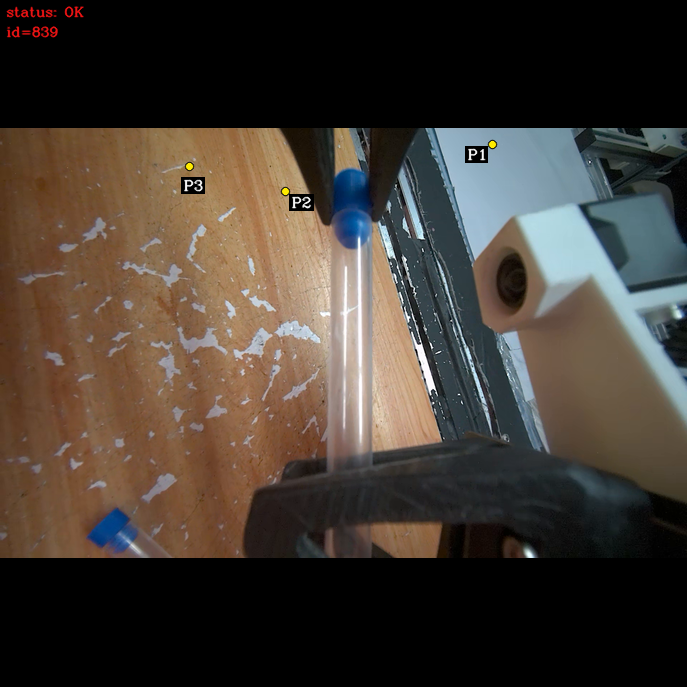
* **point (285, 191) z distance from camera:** 23.2cm
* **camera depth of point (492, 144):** 36.7cm
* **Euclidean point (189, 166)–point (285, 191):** 8.0cm
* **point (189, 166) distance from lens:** 20.5cm
